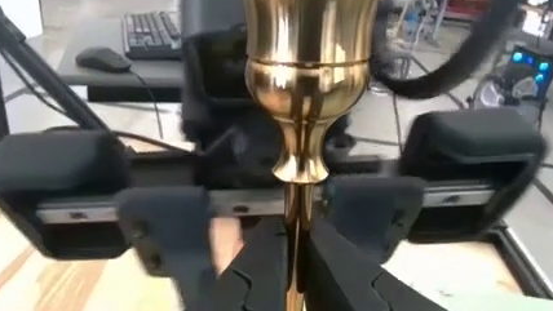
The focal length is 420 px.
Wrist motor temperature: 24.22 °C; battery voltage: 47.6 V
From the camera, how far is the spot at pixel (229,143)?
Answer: approximately 14.3 centimetres
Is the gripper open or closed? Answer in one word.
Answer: Closed
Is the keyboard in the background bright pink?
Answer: No, the keyboard in the background is dark, not bright pink.
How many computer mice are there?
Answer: There is one computer mouse.
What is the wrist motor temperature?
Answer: The wrist motor temperature is 24.22 °C.
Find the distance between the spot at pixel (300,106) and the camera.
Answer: approximately 8.8 centimetres
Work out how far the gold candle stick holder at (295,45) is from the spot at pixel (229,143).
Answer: approximately 6.5 centimetres
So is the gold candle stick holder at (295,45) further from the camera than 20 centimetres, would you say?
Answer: no
